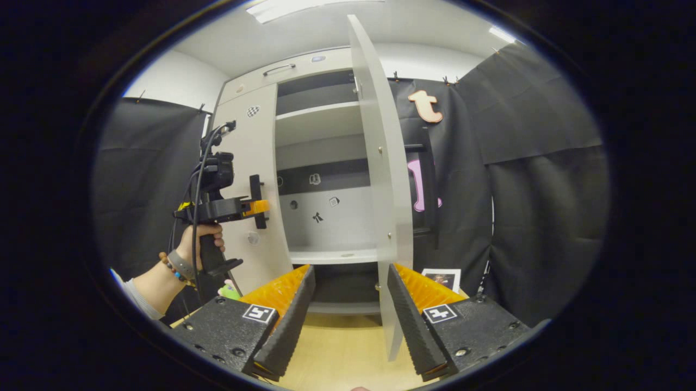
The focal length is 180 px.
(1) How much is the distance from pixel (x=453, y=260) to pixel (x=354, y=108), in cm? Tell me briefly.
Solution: About 90.2 centimeters apart.
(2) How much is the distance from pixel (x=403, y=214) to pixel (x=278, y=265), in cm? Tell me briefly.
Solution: About 37.3 centimeters apart.
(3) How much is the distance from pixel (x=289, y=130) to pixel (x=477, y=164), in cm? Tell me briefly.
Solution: About 89.2 centimeters apart.
